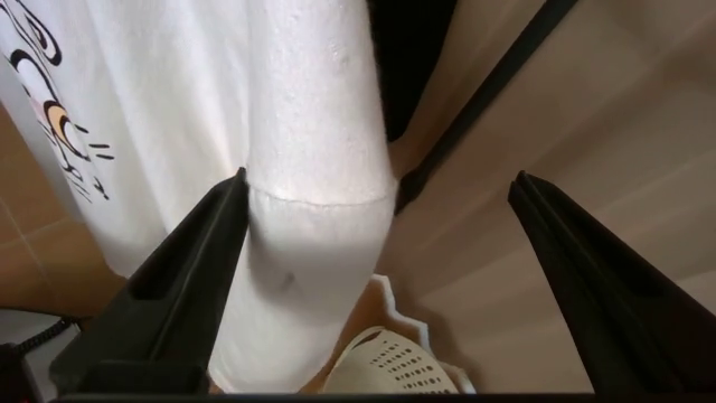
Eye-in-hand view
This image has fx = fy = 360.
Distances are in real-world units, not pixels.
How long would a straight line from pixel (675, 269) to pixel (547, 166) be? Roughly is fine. About 9 inches, straight-line.
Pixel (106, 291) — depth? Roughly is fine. I'd say 41 inches.
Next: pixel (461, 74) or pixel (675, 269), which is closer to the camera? pixel (675, 269)
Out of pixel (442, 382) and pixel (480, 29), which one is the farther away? Pixel (442, 382) lies farther out.
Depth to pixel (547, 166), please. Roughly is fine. Roughly 24 inches.
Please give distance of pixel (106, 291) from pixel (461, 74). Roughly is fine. It's about 44 inches.
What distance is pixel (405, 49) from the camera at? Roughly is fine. I'd say 26 inches.
